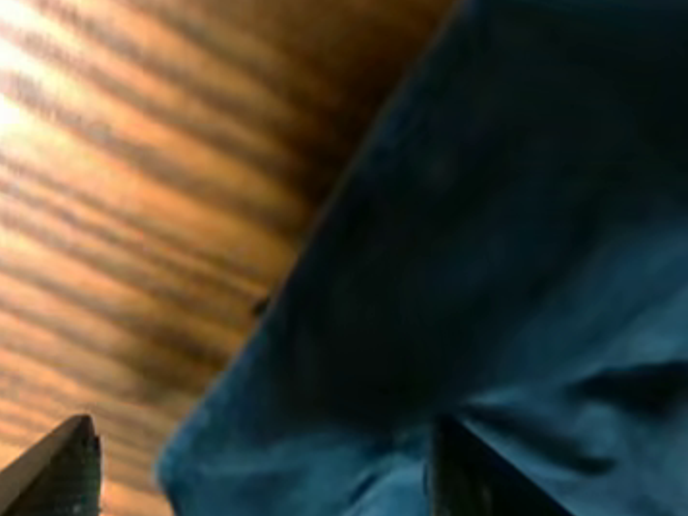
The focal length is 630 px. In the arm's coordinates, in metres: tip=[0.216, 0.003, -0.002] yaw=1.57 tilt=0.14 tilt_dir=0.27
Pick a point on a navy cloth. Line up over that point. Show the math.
Navy cloth: pixel (586, 279)
Where the gripper would land: (260, 397)
Error right in the picture ≈ 0.048 m
Error up in the picture ≈ 0.024 m
Picture right, in the arm's axes = (cos(yaw), sin(yaw)) = (cos(1.57), sin(1.57)) = (0.001, 1.000)
Picture up, in the arm's axes = (-sin(yaw), cos(yaw)) = (-1.000, 0.001)
Move = error right * picture right + error up * picture up = 0.048 * (0.001, 1.000) + 0.024 * (-1.000, 0.001) = (-0.024, 0.048) m
Target = tip + move = (0.216, 0.003) + (-0.024, 0.048) = (0.192, 0.051) m
Distance to move = sqrt((-0.024)^2 + 0.048^2) = 0.054 m
Lined up before moving (within 0.02 m)? 0.054 >= 0.02, so no
